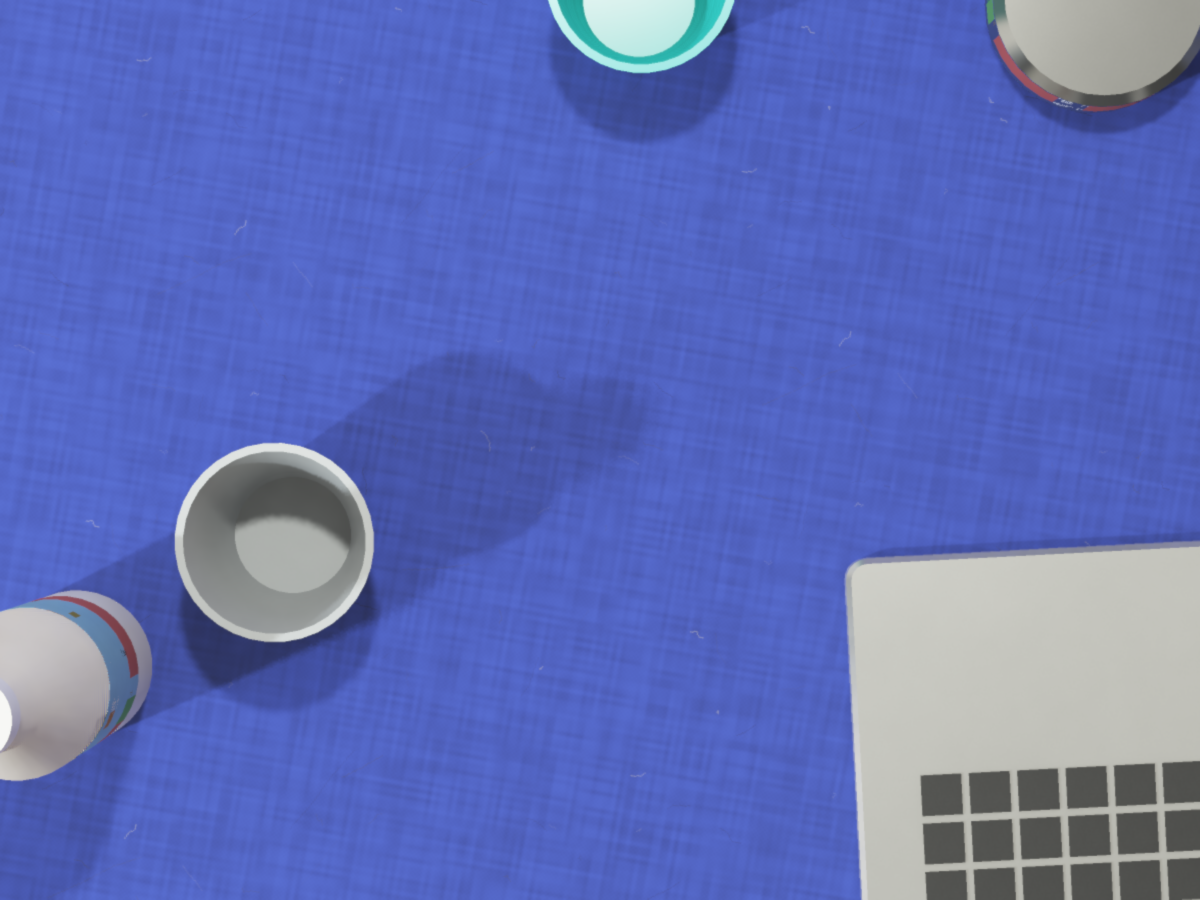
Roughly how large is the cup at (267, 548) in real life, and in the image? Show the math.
Actual span ≈ 7.4 cm
Endpoints: (204, 612), (344, 472)
Apparent span = √((344 - 204)² + (612 - 472)²) = 198 px
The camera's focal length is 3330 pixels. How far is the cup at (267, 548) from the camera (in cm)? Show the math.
Distance = focal length × actual span / apparent span = 3330 × 7.4 / 198 = 124.5 cm
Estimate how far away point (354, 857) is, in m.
1.320
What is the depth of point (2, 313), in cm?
131.7
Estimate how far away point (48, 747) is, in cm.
115.9
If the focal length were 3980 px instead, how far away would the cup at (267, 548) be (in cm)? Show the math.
Distance = focal length × actual span / apparent span = 3980 × 7.4 / 198 = 148.7 cm
